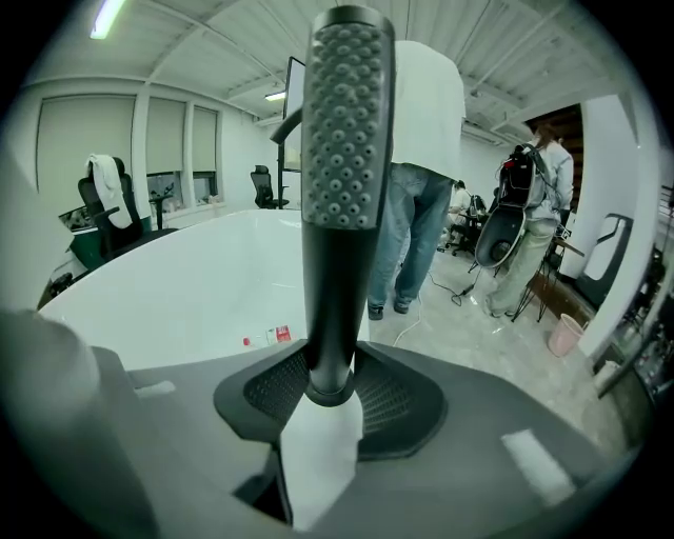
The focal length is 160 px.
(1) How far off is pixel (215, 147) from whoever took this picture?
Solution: 100.2 inches
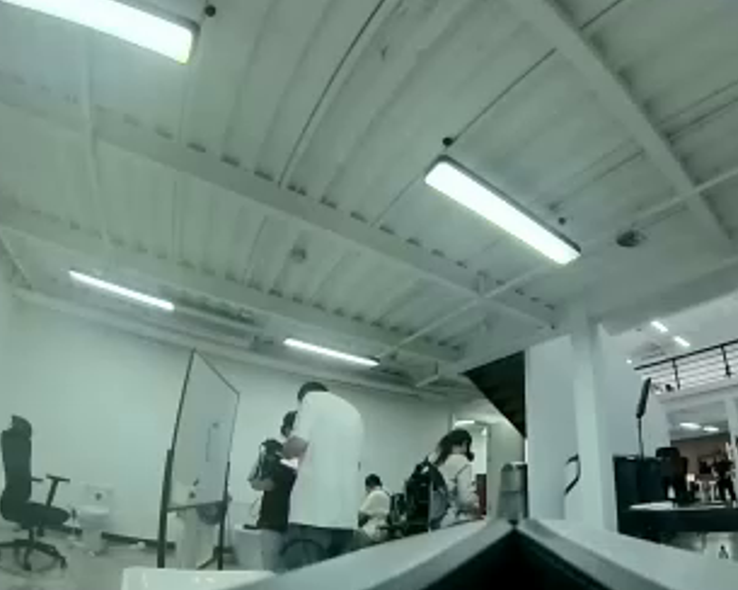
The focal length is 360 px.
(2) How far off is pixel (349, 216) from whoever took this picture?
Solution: 108.5 inches
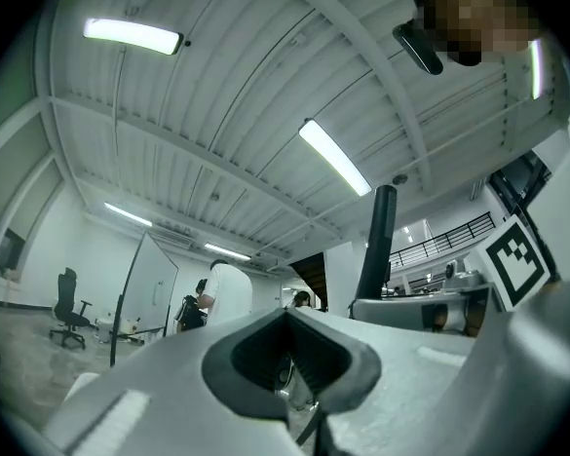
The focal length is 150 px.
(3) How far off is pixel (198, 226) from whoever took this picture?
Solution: 108.8 inches
